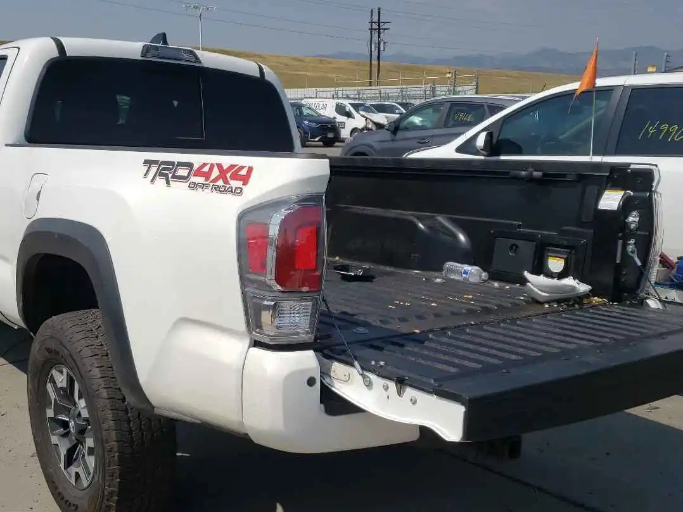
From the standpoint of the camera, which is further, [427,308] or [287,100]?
[287,100]

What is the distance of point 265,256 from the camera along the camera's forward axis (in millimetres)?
2500

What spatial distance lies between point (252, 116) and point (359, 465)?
6.85 feet

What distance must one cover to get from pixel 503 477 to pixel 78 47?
10.0ft

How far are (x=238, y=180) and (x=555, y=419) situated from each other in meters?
1.20

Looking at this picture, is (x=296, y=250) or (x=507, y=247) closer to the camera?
(x=296, y=250)

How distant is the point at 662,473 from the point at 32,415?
3057 millimetres

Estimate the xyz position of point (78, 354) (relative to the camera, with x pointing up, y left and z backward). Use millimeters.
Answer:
(-372, 990, -3069)

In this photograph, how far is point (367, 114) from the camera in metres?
30.4

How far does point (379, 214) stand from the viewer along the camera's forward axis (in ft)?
15.1

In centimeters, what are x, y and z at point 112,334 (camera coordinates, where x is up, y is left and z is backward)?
(-28, 81, -289)

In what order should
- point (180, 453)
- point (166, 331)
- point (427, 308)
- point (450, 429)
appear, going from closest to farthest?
point (450, 429), point (166, 331), point (427, 308), point (180, 453)

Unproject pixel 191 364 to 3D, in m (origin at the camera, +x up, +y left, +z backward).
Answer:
(-0.35, 0.48, -2.65)

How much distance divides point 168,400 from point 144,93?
225 centimetres

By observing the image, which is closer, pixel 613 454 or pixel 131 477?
pixel 131 477

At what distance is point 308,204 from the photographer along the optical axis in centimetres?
252

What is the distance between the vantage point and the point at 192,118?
4.61 meters

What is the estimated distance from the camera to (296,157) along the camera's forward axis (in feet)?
8.23

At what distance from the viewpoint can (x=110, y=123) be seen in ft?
14.2

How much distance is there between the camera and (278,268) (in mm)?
2493

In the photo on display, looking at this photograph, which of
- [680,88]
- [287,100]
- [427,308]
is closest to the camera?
[427,308]

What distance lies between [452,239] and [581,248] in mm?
733

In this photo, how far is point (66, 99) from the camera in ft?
13.9
